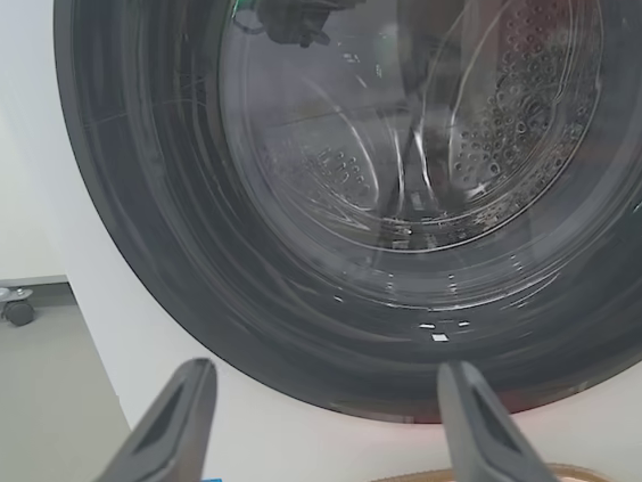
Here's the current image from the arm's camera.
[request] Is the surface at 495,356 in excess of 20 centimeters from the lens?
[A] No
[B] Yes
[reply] [B] Yes
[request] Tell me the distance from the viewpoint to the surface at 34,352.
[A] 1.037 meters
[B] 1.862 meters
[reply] [A] 1.037 meters
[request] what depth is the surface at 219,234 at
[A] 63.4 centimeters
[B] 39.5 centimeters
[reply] [B] 39.5 centimeters
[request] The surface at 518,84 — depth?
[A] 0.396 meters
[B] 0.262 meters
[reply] [A] 0.396 meters
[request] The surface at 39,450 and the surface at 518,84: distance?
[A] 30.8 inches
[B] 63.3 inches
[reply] [A] 30.8 inches
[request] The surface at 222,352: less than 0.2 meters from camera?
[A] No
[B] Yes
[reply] [A] No
